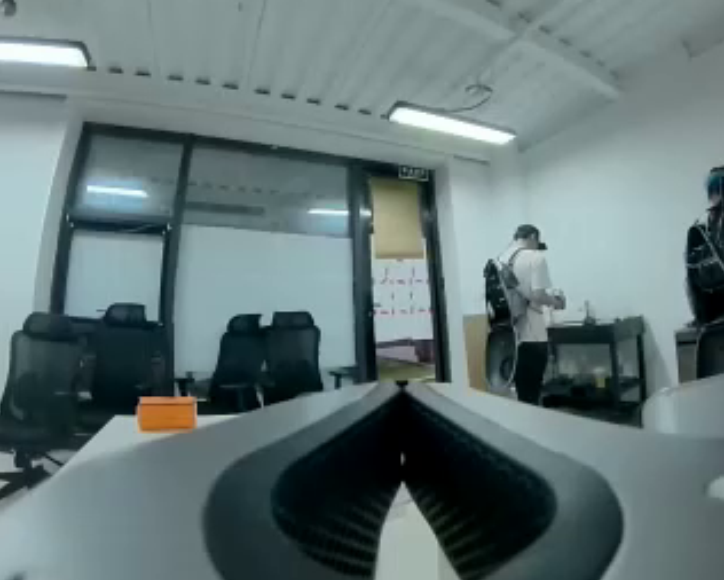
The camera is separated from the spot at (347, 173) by 3.37 m.
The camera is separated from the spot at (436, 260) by 3.66 m.
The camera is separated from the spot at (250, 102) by 2.60 m.
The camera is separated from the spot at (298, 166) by 3.17 m.
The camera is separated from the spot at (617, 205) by 2.46 m.
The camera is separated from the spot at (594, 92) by 2.38 m.
